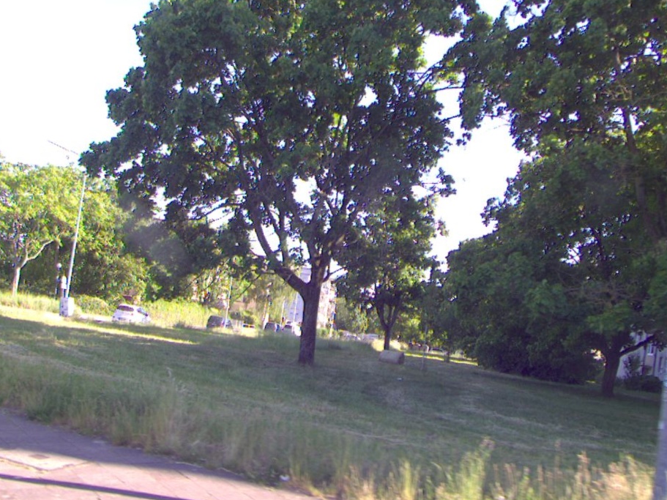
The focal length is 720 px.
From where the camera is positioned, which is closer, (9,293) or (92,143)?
(92,143)

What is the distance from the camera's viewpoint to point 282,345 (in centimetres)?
3847

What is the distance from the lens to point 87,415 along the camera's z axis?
784 cm

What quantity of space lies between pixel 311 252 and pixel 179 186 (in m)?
6.02

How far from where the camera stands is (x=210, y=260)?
2191cm

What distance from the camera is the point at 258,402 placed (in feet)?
38.5

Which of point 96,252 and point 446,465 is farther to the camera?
point 96,252

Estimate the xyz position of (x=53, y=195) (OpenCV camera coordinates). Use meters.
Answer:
(-22.03, -4.08, 56.60)

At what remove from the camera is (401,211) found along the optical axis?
2332 cm

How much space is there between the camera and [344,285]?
5133cm

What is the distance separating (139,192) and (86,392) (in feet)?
53.3

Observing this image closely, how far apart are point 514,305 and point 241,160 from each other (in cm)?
1171

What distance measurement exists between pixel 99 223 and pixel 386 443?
199ft

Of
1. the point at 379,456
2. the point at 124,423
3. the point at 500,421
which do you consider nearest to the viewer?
the point at 124,423

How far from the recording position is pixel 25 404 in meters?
8.32

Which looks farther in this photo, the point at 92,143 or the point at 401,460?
the point at 92,143

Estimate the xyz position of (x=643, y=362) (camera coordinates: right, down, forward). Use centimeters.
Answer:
(2454, 859, 5765)

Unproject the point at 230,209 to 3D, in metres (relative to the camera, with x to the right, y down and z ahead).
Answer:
(-4.30, -1.59, 30.37)

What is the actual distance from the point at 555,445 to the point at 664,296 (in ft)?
11.5

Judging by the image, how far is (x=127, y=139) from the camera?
22.3m

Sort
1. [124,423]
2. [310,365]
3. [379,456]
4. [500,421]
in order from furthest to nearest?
[310,365]
[500,421]
[379,456]
[124,423]

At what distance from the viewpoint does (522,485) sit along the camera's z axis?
7.20m

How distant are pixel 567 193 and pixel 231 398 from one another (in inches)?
367
